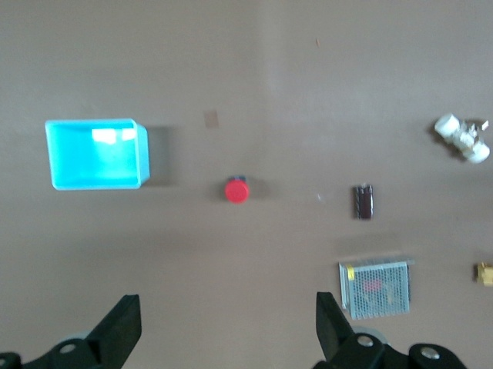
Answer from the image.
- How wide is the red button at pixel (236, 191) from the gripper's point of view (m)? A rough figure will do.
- 0.04 meters
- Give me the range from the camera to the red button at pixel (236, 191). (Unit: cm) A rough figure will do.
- 49 centimeters
